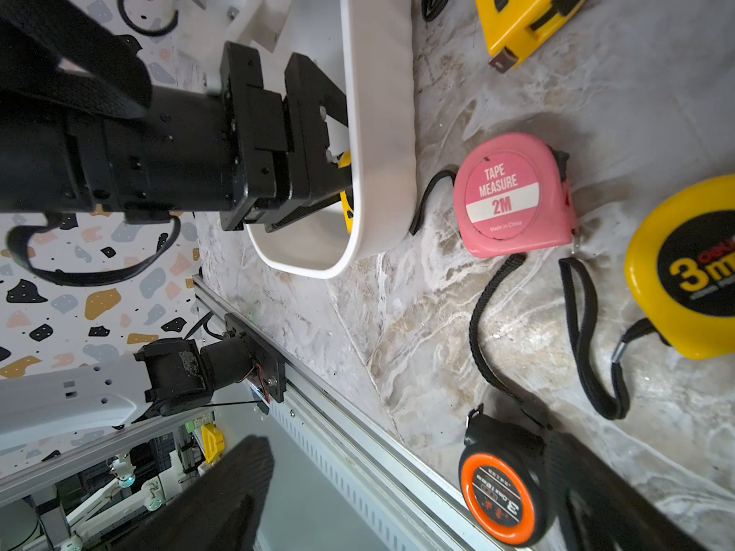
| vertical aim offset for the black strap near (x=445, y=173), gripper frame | Up: 5 cm. |
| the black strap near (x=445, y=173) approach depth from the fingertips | 14 cm. |
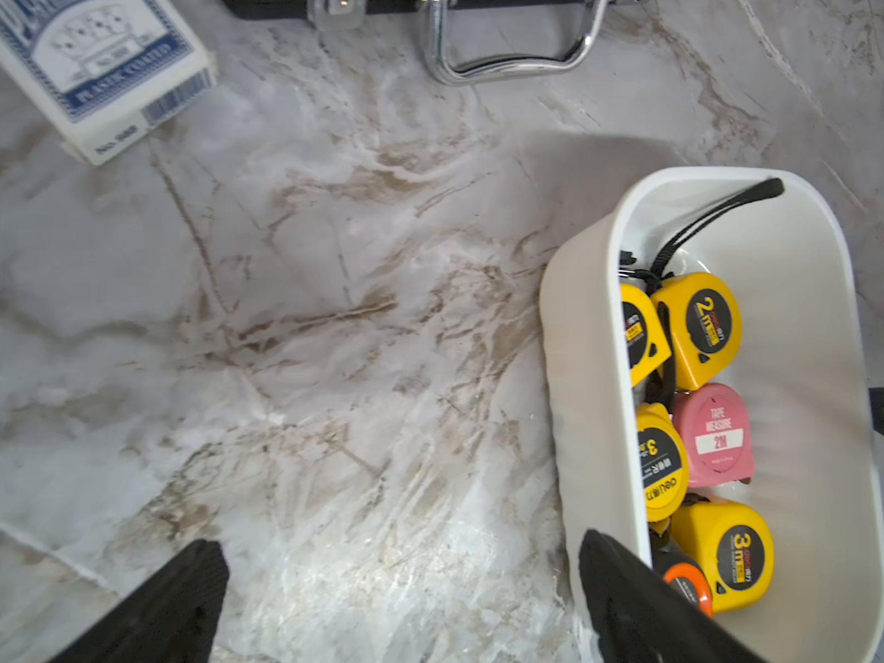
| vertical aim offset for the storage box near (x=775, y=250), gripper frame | Up: 4 cm. |
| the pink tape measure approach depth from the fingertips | 11 cm. |
